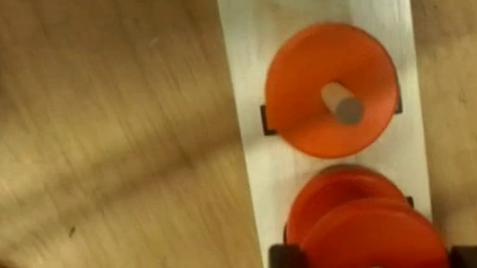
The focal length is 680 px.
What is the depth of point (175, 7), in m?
0.201
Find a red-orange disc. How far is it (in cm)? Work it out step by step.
Position in the image: (333, 54)
Edges: (293, 146), (368, 34)
Apparent size = sqrt((368 - 293)^2 + (146 - 34)^2) = 135 px
Actual size ≈ 3.8 cm
Depth = focal length * actual size / apparent size = 680 * 3.8 / 135 = 19.1 cm
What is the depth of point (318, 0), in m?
0.199
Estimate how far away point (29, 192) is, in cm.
21.4
